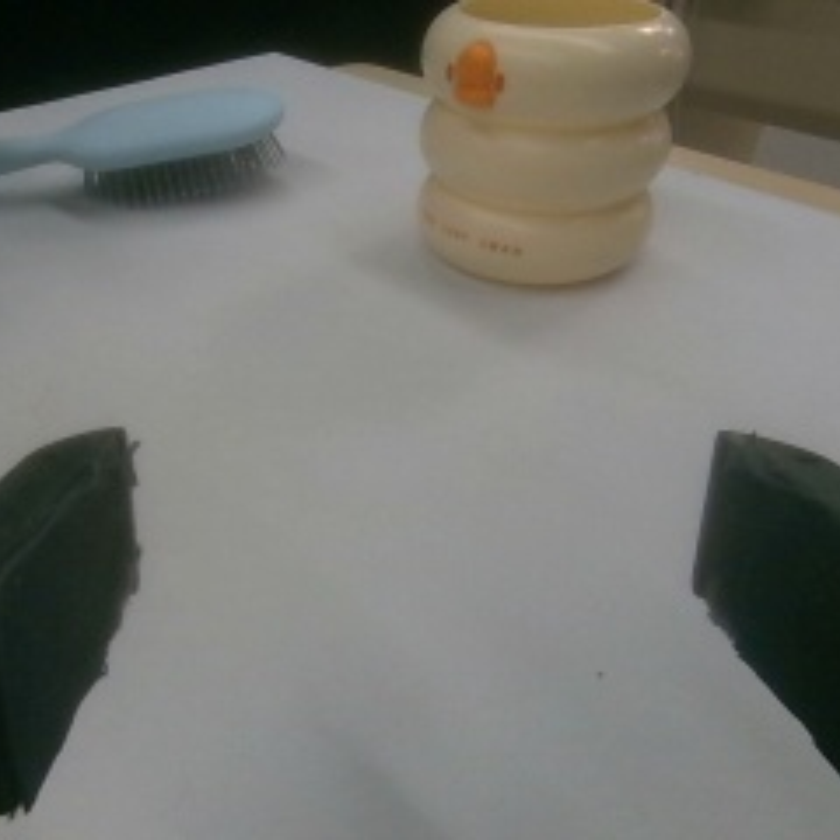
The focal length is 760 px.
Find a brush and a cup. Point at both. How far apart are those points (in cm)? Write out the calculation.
Brush: pixel (173, 148), depth ≈ 38.6 cm
Cup: pixel (554, 75), depth ≈ 27.1 cm
Difference in the image plane ≈ 16.3 cm
Depth difference = 38.6 - 27.1 = 11.5 cm
Straight-line distance = sqrt(difference in the image plane^2 + depth difference^2) = sqrt(16.3^2 + 11.5^2) = 19.9 cm
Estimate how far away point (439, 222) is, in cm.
32.7
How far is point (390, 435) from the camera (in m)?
0.249
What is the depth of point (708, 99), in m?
1.540
